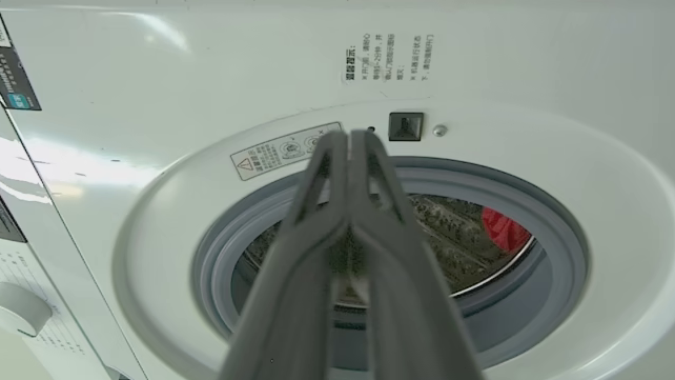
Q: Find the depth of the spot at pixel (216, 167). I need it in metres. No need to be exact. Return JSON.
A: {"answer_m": 0.36}
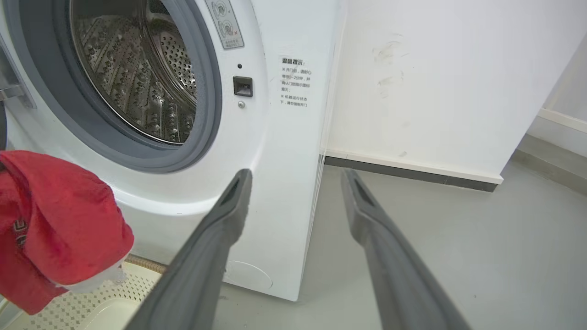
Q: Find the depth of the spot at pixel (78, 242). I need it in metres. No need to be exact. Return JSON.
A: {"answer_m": 0.20}
